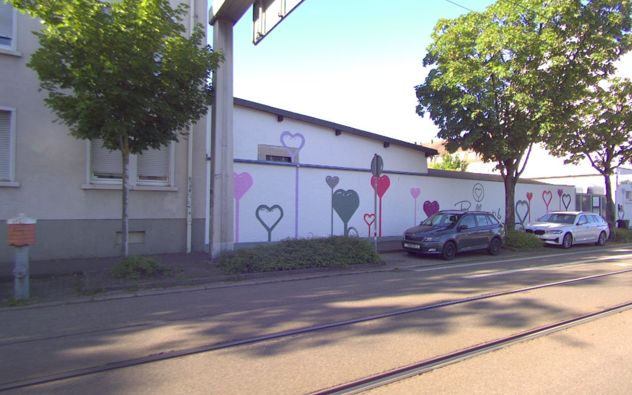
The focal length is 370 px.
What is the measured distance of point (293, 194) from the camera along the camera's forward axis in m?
13.2

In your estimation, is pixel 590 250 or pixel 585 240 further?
pixel 585 240

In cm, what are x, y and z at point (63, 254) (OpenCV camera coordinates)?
(-657, 142, 947)

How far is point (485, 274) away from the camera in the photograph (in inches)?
335

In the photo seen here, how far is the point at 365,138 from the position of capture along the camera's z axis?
15.5 m

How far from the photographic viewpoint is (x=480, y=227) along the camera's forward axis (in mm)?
12847

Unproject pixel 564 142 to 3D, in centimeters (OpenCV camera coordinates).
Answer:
(1368, -290, 2126)

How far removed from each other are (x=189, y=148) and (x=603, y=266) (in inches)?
454

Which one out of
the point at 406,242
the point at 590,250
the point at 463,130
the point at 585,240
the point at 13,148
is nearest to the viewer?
the point at 13,148

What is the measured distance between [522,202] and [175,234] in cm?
1849

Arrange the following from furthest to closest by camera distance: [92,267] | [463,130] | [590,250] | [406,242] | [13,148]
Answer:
[463,130], [590,250], [406,242], [13,148], [92,267]

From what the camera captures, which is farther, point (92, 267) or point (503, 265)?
point (503, 265)

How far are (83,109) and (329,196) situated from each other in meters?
8.89

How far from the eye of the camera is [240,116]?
12.5 meters

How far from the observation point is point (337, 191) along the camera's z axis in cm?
1423

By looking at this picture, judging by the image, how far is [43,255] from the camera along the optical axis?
30.3 ft

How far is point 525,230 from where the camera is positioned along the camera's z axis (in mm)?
15574

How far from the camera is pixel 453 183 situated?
17.9 m

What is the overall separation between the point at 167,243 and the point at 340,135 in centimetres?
756

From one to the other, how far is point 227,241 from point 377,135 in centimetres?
842

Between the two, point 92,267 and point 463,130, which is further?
point 463,130

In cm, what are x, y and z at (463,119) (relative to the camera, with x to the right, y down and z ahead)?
(547, -277, 1416)

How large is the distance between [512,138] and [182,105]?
490 inches
